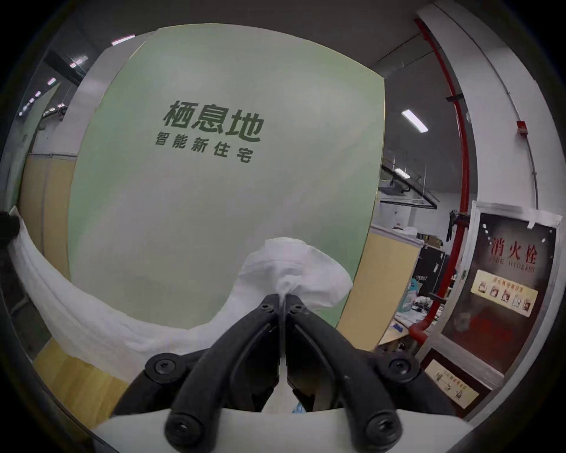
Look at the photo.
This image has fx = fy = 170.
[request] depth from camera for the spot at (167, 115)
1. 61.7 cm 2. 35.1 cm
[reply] 2
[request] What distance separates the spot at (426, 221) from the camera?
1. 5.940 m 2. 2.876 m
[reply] 1
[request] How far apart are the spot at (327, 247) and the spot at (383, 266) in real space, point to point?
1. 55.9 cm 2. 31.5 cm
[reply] 2
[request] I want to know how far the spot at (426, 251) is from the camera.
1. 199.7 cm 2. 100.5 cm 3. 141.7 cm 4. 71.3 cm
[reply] 1
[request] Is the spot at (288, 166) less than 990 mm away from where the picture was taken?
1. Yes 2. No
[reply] 1
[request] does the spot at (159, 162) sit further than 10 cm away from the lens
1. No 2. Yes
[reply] 2
